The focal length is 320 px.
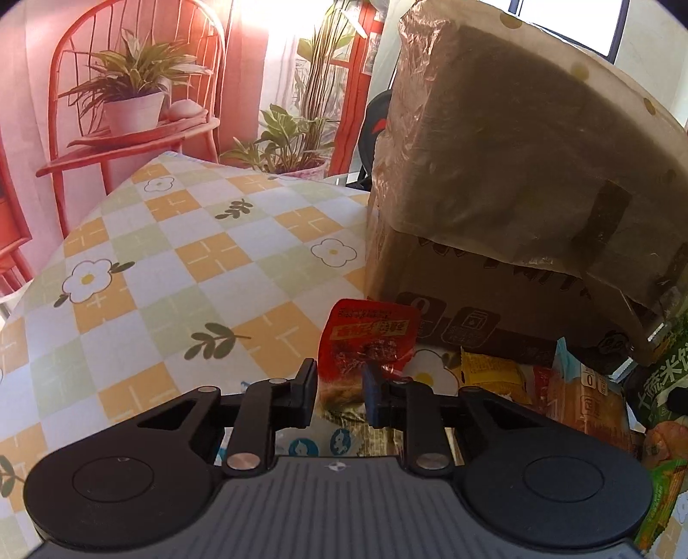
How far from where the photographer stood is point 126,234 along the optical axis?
0.901 ft

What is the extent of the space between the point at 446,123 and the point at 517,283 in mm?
112

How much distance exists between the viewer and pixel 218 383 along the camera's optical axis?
19.3 centimetres

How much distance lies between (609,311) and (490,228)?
14.2cm

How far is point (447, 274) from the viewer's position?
0.626ft

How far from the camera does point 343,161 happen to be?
3.460 ft

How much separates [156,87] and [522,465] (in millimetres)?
780

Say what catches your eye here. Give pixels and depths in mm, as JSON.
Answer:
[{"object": "red snack packet", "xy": [370, 340], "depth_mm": 211}, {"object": "plastic-wrapped cardboard box", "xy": [516, 172], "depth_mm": 137}, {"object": "checked tablecloth", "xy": [181, 267], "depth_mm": 257}, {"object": "blue-and-white packet", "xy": [318, 445], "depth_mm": 155}, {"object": "yellow packet", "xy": [490, 374], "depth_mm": 220}]

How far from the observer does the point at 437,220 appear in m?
0.166

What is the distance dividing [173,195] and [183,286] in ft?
0.530

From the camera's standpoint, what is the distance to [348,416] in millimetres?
187

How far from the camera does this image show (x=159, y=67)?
474 mm

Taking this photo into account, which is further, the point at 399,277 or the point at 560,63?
the point at 399,277

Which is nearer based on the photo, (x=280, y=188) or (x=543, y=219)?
(x=543, y=219)

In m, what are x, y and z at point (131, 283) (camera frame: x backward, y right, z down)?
(-0.234, -0.176, -0.007)

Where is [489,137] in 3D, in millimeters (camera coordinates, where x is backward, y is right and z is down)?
(-129, 72, -74)

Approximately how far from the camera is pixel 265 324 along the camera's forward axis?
23.4 cm

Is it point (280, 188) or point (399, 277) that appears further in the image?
point (280, 188)
